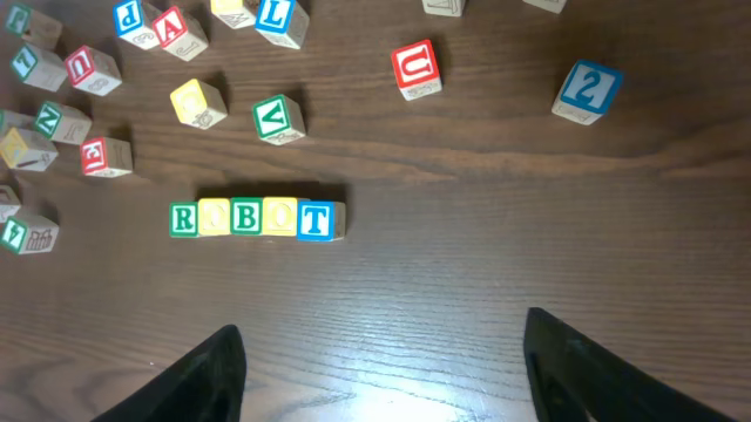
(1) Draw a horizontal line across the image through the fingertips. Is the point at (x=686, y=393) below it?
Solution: Yes
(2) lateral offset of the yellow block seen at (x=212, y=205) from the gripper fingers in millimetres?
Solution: 134 millimeters to the left
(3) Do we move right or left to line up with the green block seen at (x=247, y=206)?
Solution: Left
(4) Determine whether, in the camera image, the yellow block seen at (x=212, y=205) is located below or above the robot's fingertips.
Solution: Above
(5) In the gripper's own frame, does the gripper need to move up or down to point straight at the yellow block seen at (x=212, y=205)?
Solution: Down
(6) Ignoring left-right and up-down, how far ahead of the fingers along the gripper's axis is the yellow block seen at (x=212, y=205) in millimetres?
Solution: About 216 millimeters
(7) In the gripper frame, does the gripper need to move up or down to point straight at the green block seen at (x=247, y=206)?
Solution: Down
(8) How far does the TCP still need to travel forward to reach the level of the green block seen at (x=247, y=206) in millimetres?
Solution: About 209 millimeters
